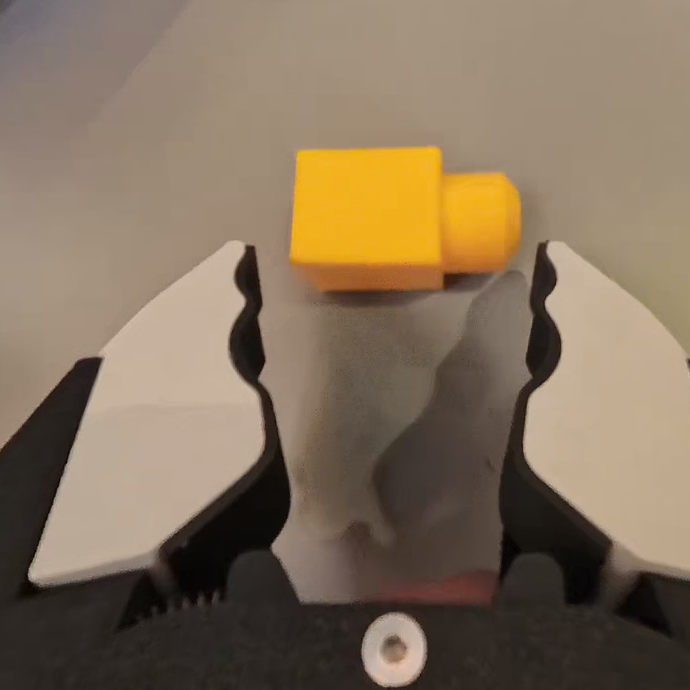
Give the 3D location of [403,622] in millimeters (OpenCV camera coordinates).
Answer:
(6, 27, 55)

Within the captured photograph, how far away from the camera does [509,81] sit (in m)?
0.16

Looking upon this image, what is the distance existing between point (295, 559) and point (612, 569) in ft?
0.36

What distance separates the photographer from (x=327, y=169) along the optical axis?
135 mm

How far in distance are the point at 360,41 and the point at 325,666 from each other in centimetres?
17.9

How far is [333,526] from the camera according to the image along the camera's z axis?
15.6 cm

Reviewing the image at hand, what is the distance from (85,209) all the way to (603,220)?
0.17 meters

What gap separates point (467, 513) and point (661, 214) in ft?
0.34

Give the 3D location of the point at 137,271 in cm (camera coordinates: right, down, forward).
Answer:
(-6.7, -2.5, 17.9)

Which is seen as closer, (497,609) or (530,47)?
(497,609)

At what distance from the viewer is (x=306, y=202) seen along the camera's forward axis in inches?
5.31

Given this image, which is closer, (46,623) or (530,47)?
(46,623)

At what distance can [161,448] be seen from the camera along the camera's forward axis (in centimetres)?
7.8

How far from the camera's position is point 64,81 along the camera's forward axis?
0.20 metres

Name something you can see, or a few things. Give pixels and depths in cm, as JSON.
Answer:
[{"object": "orange block", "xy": [366, 214], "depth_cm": 13.1}]

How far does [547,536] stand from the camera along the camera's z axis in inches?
2.82

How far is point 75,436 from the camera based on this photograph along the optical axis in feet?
0.27
